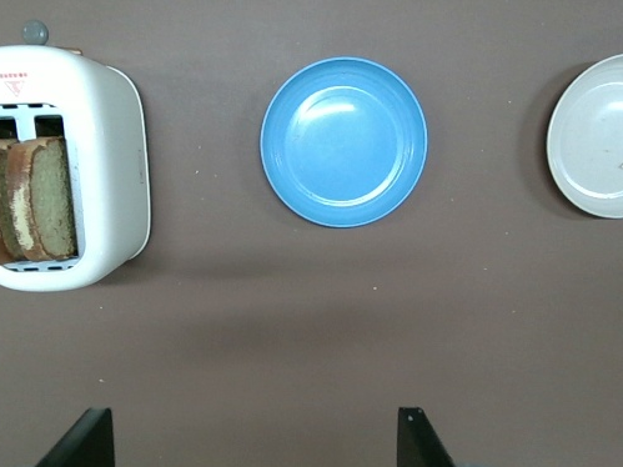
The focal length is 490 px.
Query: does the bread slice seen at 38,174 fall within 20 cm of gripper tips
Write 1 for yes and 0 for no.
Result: 0
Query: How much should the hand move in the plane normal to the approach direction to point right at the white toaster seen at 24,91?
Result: left by 21.8 cm; up by 16.4 cm
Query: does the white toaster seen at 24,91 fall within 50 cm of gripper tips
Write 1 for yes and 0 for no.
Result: 1
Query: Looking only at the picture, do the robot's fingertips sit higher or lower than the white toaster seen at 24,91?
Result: lower
